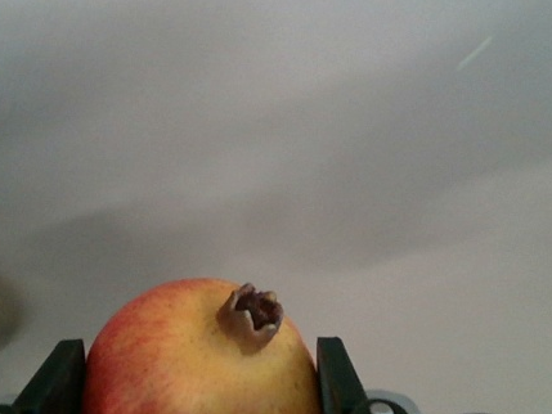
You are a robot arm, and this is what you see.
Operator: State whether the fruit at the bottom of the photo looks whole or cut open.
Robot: whole
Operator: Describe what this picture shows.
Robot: A red and yellow pomegranate sits between the dark fingers of a gripper, in front of a plain pale grey surface.
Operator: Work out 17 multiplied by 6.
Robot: 102
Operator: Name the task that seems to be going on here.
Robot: gripping a piece of fruit
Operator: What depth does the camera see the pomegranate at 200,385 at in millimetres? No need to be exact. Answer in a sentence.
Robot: Measured from the camera, the pomegranate at 200,385 is 123 mm away.
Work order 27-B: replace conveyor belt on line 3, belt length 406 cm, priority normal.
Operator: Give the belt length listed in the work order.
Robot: 406 cm
